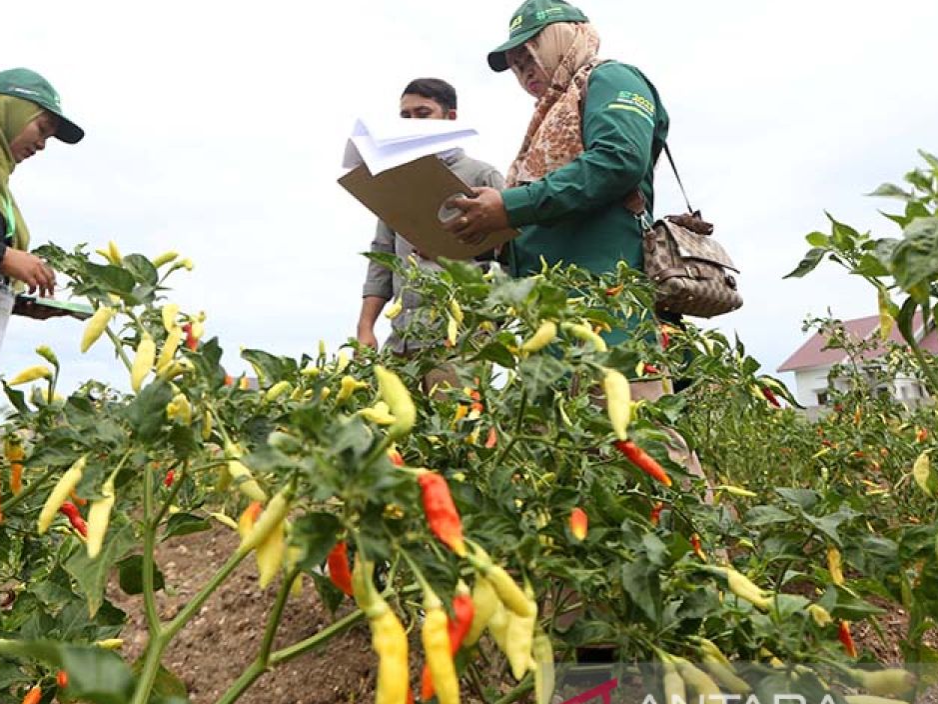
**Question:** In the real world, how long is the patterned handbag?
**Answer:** 25 centimetres

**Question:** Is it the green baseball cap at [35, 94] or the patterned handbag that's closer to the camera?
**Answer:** the patterned handbag

